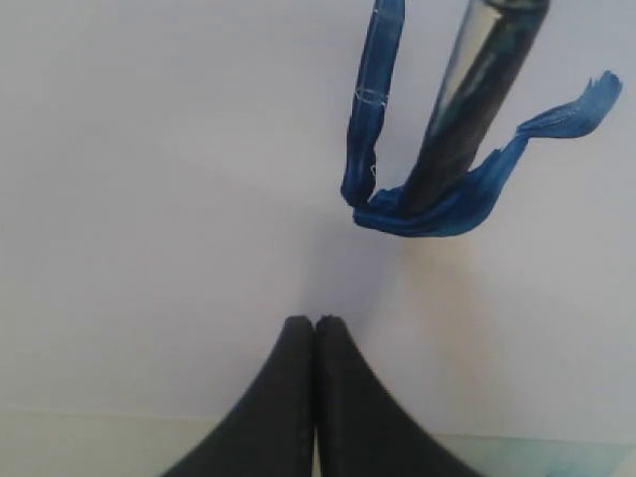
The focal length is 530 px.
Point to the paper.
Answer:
(125, 176)

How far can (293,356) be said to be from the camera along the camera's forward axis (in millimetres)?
96

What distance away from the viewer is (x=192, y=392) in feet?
0.447

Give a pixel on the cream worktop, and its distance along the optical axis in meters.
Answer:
[70,455], 0.128 meters

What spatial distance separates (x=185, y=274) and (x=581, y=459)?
0.394 feet

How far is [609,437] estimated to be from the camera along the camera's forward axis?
15.6 cm

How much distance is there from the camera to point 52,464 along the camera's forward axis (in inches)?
4.99

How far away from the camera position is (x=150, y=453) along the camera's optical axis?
0.131 meters

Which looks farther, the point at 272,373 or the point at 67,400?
the point at 67,400

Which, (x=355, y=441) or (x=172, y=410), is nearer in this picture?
(x=355, y=441)

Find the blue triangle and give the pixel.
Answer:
(370, 111)

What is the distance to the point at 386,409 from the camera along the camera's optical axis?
0.082 meters

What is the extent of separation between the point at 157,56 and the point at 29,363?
0.295 ft

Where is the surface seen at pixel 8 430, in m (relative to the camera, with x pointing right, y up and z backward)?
(-0.073, -0.045, -0.126)

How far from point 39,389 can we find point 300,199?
0.082 m

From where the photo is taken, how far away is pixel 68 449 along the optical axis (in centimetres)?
12.8

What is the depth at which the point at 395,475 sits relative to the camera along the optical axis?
0.212ft

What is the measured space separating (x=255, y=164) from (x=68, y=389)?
75 millimetres

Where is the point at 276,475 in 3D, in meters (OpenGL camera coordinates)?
(-0.005, -0.028, -0.064)
